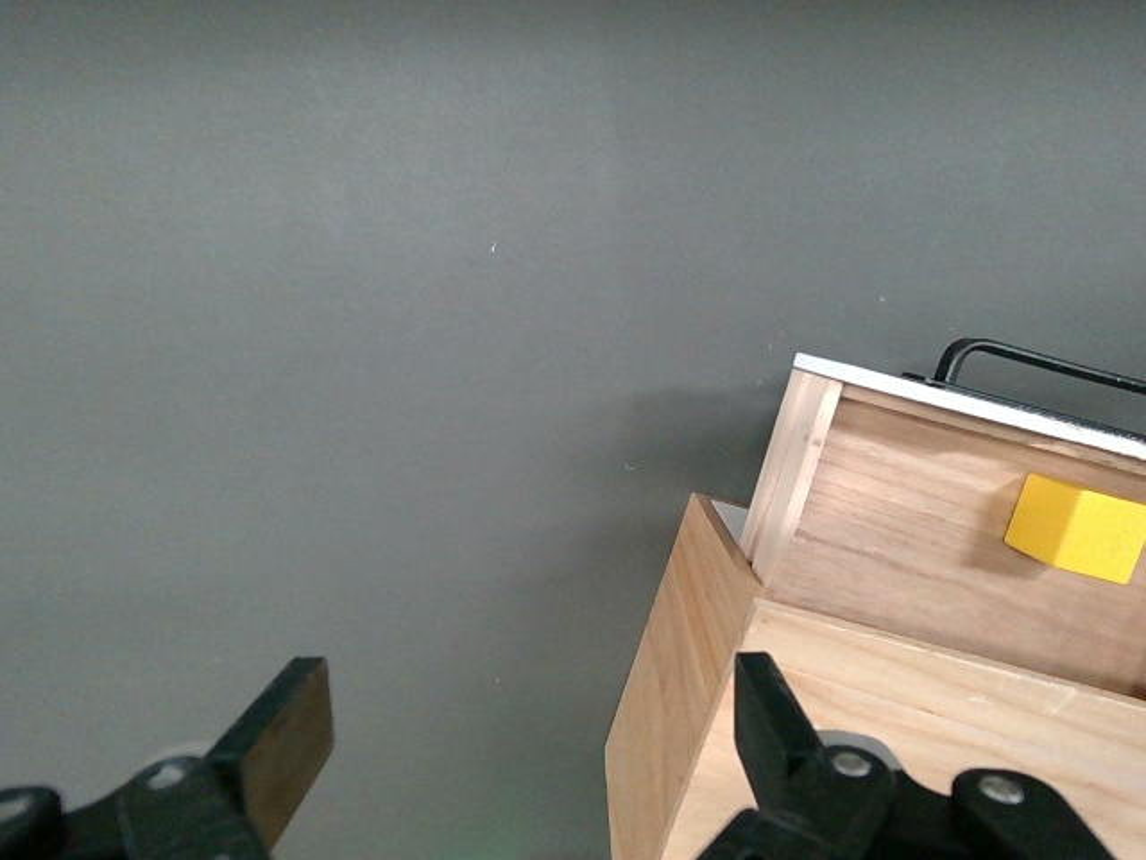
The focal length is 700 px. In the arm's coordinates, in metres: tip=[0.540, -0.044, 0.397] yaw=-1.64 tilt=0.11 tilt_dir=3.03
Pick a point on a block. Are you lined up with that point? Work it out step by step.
Block: pixel (1075, 527)
Spot straight below the gripper: (568, 416)
Gap right in the picture ~ 0.300 m
Gap up in the picture ~ -0.042 m
Picture right, in the arm's axes = (cos(yaw), sin(yaw)) = (cos(-1.64), sin(-1.64)) = (-0.069, -0.998)
Picture up, in the arm's axes = (-sin(yaw), cos(yaw)) = (0.998, -0.069)
Move = gap right * picture right + gap up * picture up = 0.300 * (-0.069, -0.998) + (-0.042) * (0.998, -0.069) = (-0.063, -0.297) m
Goal = tip + move = (0.540, -0.044) + (-0.063, -0.297) = (0.477, -0.341) m
Length of the move = sqrt((-0.063)**2 + (-0.297)**2) = 0.304 m
Lined up (within 0.02 m)? 0.304 >= 0.02, so no
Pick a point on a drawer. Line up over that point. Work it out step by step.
Drawer: pixel (896, 520)
Spot straight below the gripper: (568, 416)
Gap right in the picture ~ 0.216 m
Gap up in the picture ~ -0.051 m
Picture right, in the arm's axes = (cos(yaw), sin(yaw)) = (cos(-1.64), sin(-1.64)) = (-0.069, -0.998)
Picture up, in the arm's axes = (-sin(yaw), cos(yaw)) = (0.998, -0.069)
Move = gap right * picture right + gap up * picture up = 0.216 * (-0.069, -0.998) + (-0.051) * (0.998, -0.069) = (-0.066, -0.212) m
Goal = tip + move = (0.540, -0.044) + (-0.066, -0.212) = (0.474, -0.256) m
Length of the move = sqrt((-0.066)**2 + (-0.212)**2) = 0.222 m
Lined up to begin with (within 0.02 m)? 0.222 >= 0.02, so no
